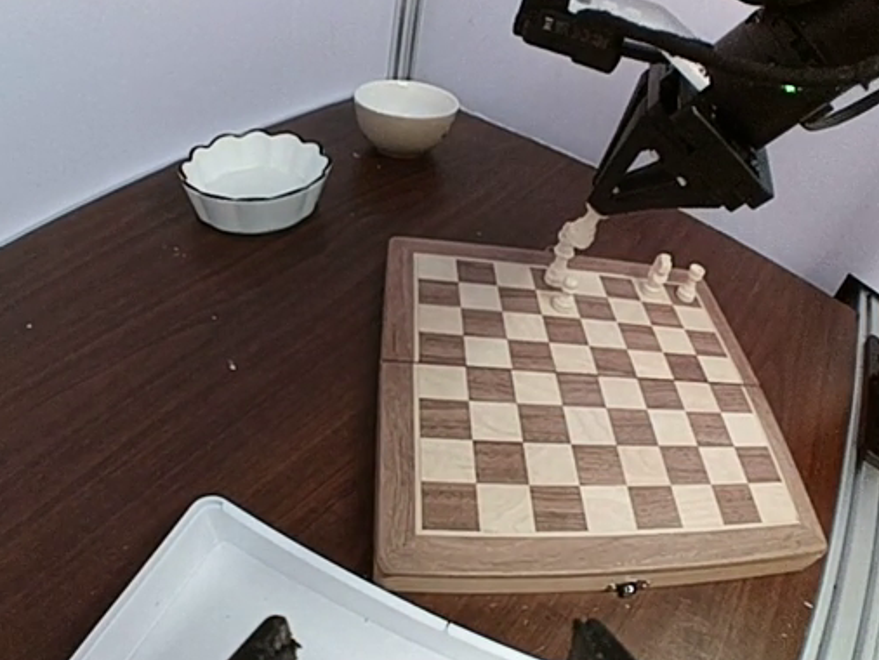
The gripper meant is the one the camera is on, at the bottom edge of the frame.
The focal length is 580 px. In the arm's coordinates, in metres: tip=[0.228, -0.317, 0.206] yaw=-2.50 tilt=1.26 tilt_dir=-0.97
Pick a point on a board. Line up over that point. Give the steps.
Board: pixel (586, 435)
Where the gripper would land: below the image
Error right in the image ≈ 0.115 m
Error up in the image ≈ 0.190 m
Image right, in the arm's axes = (cos(yaw), sin(yaw)) = (cos(-2.50), sin(-2.50)) = (-0.801, -0.598)
Image up, in the arm's axes = (-sin(yaw), cos(yaw)) = (0.598, -0.801)
Move = error right * image right + error up * image up = 0.115 * (-0.801, -0.598) + 0.190 * (0.598, -0.801) = (0.022, -0.221) m
Goal = tip + move = (0.228, -0.317) + (0.022, -0.221) = (0.250, -0.538) m
Distance to move = sqrt(0.022^2 + (-0.221)^2) = 0.222 m
Lined up to begin with (within 0.02 m)? 0.222 >= 0.02, so no
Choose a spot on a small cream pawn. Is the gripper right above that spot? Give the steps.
Small cream pawn: pixel (563, 299)
Where the gripper would land: below the image
Error right in the image ≈ 0.119 m
Error up in the image ≈ 0.317 m
Image right, in the arm's axes = (cos(yaw), sin(yaw)) = (cos(-2.50), sin(-2.50)) = (-0.801, -0.598)
Image up, in the arm's axes = (-sin(yaw), cos(yaw)) = (0.598, -0.801)
Move = error right * image right + error up * image up = 0.119 * (-0.801, -0.598) + 0.317 * (0.598, -0.801) = (0.094, -0.325) m
Goal = tip + move = (0.228, -0.317) + (0.094, -0.325) = (0.322, -0.642) m
Distance to move = sqrt(0.094^2 + (-0.325)^2) = 0.338 m
Lined up (within 0.02 m)? 0.338 >= 0.02, so no
